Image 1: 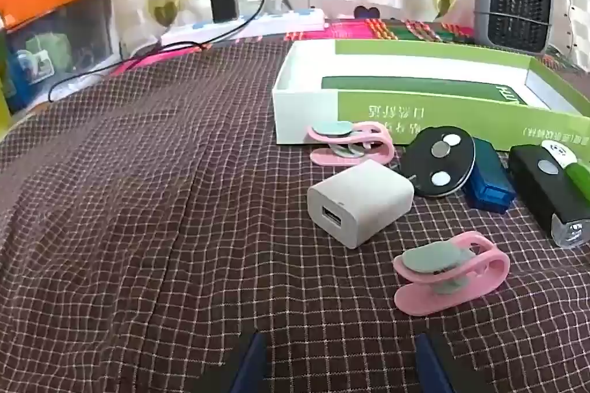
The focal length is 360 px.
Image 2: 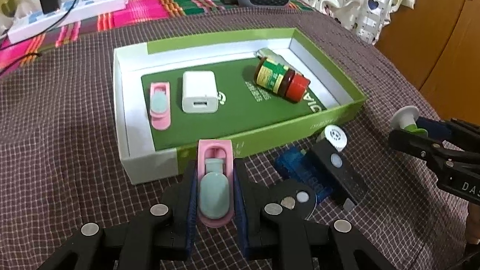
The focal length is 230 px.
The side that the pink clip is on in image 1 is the right.
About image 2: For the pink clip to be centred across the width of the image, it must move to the right.
